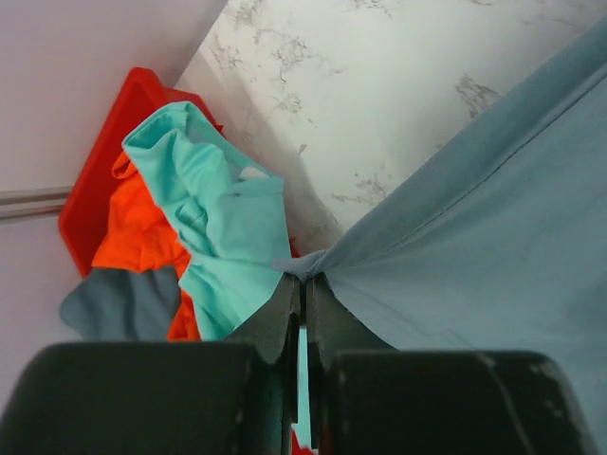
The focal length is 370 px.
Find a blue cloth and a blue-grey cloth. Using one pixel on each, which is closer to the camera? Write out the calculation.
Blue cloth: pixel (224, 209), depth ~ 29.8 cm
Blue-grey cloth: pixel (117, 305), depth ~ 44.8 cm
Comparison: 29.8 < 44.8
Closer to the camera: blue cloth
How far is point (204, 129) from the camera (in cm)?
32.9
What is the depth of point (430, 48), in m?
0.277
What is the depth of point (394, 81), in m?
0.297
